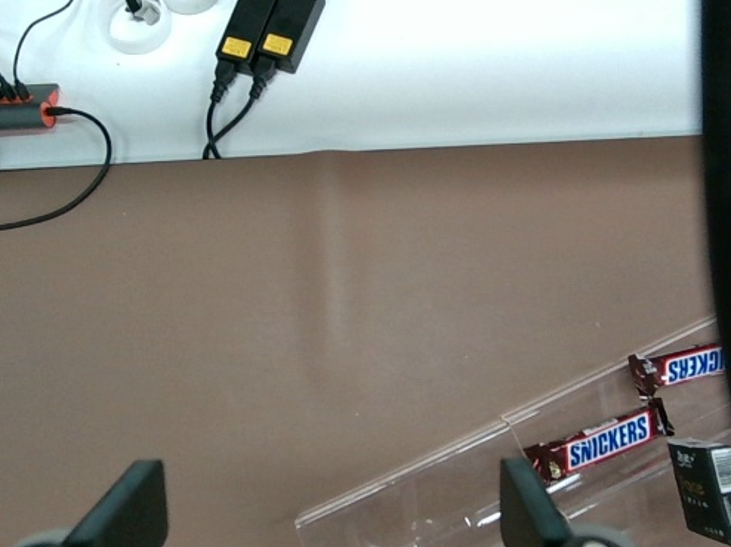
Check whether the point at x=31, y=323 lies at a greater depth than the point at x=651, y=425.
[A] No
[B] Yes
[B] Yes
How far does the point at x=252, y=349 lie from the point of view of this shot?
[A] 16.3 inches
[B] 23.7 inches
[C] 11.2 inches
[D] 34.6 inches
[B] 23.7 inches
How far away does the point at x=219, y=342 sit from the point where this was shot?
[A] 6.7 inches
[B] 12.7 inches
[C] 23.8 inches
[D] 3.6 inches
[C] 23.8 inches
